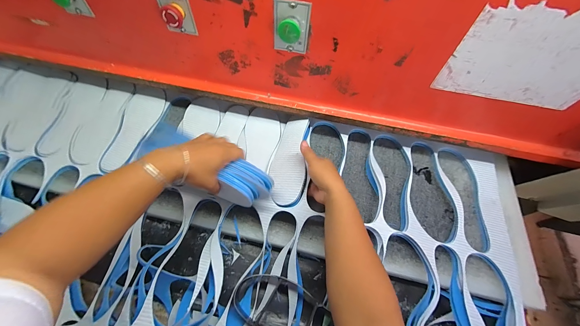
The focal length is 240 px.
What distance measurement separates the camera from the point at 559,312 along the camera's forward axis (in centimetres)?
140.9

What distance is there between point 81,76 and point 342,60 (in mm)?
690

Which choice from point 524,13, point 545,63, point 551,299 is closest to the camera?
point 524,13

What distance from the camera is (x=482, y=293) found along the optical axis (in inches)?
19.11

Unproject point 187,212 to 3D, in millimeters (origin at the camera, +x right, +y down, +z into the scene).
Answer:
(-208, 100, 498)

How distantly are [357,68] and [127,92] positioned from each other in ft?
1.905

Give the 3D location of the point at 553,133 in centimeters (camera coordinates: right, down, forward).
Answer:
(52.5, -5.9, 48.7)

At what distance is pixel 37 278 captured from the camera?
0.242m

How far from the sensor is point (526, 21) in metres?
0.342

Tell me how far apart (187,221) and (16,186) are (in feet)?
1.272

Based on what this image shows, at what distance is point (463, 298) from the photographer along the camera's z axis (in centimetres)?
43.6

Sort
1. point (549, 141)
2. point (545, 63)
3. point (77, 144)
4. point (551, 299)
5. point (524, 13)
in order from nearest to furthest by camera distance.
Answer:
point (524, 13)
point (545, 63)
point (549, 141)
point (77, 144)
point (551, 299)

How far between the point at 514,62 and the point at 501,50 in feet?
0.116

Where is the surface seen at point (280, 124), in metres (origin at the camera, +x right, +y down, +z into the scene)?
(-0.023, -0.098, 0.613)

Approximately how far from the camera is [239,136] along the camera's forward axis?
59.3cm

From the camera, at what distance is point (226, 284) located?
477 millimetres

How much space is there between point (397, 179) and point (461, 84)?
0.232 metres

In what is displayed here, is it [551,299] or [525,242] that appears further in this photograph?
[551,299]

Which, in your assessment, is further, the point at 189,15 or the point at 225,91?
the point at 225,91

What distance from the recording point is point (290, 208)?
490 millimetres

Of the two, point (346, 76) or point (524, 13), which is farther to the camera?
point (346, 76)

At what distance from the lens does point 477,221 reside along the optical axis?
0.531 m

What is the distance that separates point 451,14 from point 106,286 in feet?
2.246
